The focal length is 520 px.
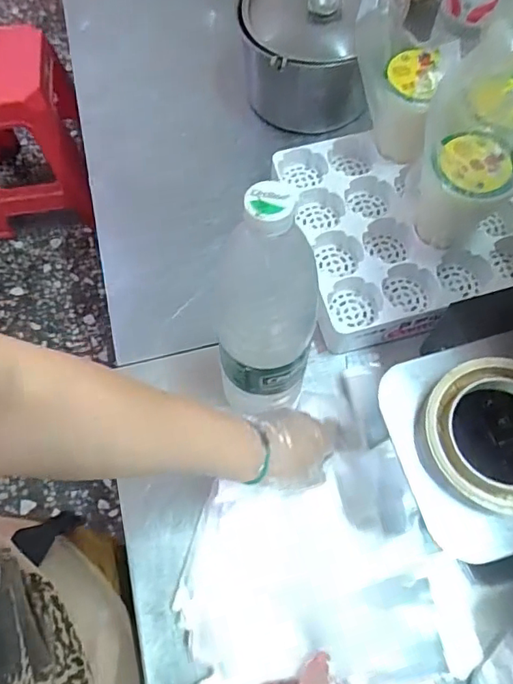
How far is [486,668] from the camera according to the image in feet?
1.60

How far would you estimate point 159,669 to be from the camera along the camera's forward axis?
19.79 inches

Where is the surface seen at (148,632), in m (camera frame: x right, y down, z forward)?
(-0.108, 0.290, 0.518)

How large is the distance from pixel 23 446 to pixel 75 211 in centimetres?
140.9

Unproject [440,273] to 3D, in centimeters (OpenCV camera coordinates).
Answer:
(22.2, -8.2, 62.5)

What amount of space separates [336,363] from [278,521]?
0.20 metres

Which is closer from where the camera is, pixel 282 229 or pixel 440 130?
pixel 282 229

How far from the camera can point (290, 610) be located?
19.87 inches

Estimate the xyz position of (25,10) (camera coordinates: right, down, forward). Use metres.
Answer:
(-0.897, -1.286, 2.006)

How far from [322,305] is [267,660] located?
1.209 feet

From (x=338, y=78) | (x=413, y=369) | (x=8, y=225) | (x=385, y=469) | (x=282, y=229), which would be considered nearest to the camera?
(x=282, y=229)

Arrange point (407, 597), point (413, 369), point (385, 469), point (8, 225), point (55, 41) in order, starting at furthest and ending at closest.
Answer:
point (55, 41) > point (8, 225) > point (385, 469) > point (407, 597) > point (413, 369)

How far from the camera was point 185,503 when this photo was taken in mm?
558

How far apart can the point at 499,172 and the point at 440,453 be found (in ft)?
0.97

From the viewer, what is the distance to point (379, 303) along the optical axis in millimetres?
609

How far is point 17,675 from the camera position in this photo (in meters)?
0.23

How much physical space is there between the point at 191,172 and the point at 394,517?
0.57 meters

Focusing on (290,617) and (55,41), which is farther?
(55,41)

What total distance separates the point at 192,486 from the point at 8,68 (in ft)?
4.16

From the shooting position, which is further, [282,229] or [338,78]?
[338,78]

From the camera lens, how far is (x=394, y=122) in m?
0.62

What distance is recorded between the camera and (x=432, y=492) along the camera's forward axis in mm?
417

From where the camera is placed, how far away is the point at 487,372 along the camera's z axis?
0.42m
